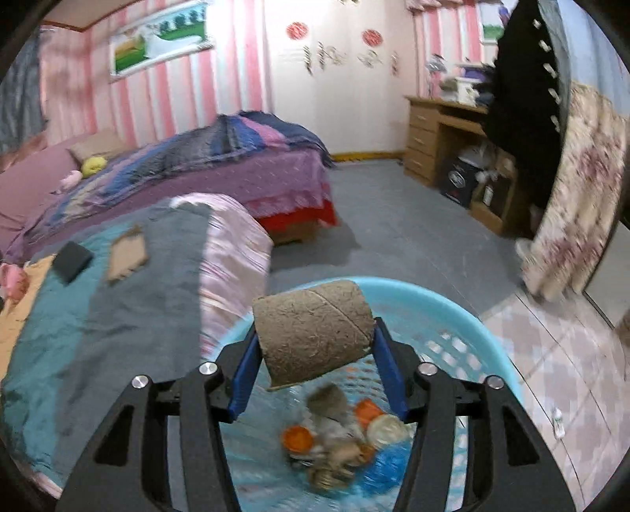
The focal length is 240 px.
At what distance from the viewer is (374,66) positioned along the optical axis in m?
1.757

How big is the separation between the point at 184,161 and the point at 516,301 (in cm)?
146.6

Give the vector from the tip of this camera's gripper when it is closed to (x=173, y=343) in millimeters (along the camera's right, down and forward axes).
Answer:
(-126, 38, 49)

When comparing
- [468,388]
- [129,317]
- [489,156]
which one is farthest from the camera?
[489,156]

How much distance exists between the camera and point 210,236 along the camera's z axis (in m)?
0.343

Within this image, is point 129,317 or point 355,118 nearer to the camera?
point 129,317

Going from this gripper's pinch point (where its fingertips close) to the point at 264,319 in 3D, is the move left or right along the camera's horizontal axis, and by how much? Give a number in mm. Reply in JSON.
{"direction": "left", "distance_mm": 23}

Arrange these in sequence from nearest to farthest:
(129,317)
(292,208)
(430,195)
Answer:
(129,317) → (292,208) → (430,195)

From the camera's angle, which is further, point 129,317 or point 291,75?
point 291,75

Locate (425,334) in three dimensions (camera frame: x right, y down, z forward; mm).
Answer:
(110, 76, 219)

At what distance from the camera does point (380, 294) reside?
228 mm

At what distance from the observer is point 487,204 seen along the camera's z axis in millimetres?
1229

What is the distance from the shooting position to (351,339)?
0.100 metres

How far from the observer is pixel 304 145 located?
857 millimetres

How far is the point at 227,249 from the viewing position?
362 millimetres

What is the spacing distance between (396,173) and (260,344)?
2.180 meters

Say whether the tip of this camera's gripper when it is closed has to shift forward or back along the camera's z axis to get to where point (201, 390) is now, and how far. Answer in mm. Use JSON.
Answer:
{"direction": "back", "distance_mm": 69}

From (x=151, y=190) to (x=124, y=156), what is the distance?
4.614 feet

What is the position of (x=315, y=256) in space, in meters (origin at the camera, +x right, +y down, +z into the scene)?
(-0.002, -0.010, 1.080)

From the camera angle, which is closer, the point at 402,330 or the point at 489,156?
the point at 402,330

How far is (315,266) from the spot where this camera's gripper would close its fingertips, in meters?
0.893

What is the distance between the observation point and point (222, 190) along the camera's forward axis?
0.837 m

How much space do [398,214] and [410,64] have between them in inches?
73.40

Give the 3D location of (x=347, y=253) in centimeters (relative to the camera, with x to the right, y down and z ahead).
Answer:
(14.2, -2.2, 108.1)

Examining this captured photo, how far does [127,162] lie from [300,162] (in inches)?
46.09

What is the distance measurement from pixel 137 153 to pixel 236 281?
1845 mm

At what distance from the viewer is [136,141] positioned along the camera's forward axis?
1974 mm
